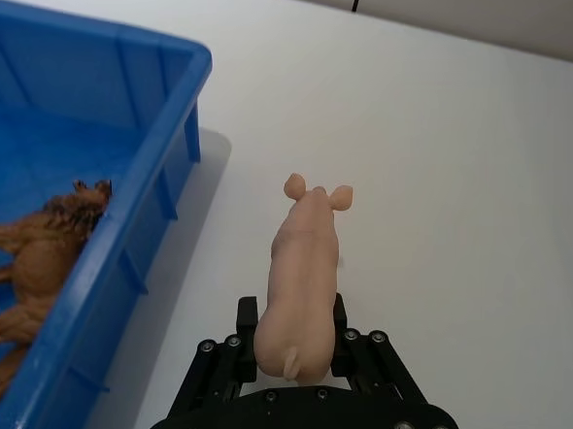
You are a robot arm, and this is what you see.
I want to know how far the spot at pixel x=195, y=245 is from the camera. Depth: 8.6 inches.
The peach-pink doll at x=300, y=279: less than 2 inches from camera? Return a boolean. false
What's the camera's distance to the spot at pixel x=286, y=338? Its depth is about 5.5 inches.
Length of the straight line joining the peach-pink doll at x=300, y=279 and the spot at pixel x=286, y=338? I get 0.9 inches.
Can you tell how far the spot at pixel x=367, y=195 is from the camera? About 10.0 inches from the camera.
